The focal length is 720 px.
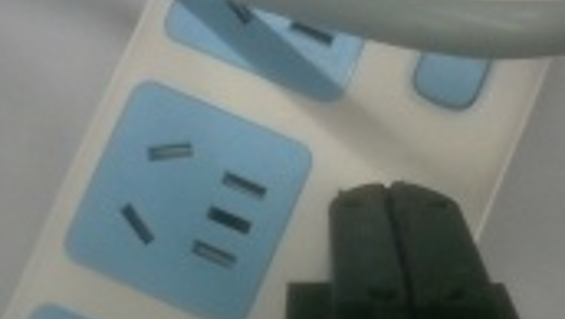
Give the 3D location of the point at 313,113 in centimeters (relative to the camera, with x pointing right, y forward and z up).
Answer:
(0.6, 12.5, 0.8)

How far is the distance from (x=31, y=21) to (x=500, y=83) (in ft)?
0.332

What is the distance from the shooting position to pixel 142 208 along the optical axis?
0.408 feet

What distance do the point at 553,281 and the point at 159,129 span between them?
87 millimetres

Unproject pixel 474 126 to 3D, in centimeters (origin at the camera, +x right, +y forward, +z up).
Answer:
(3.4, 12.3, 0.6)

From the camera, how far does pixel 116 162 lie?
0.413ft

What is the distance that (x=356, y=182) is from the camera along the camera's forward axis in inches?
4.84

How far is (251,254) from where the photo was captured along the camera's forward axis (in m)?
0.122

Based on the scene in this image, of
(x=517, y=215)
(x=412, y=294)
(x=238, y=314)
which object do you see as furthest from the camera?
(x=517, y=215)

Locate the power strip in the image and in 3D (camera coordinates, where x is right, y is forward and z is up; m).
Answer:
[188,195], at (-0.016, 0.124, -0.006)

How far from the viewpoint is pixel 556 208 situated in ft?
0.486

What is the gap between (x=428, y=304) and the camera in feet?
0.245

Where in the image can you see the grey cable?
[484,24]

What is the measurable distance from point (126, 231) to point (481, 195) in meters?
0.061

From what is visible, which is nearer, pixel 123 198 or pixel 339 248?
pixel 339 248

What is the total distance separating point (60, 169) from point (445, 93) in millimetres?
83

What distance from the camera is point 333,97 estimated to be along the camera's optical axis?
0.125 meters

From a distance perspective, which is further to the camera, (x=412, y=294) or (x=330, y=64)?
(x=330, y=64)

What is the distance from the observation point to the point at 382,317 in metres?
0.075
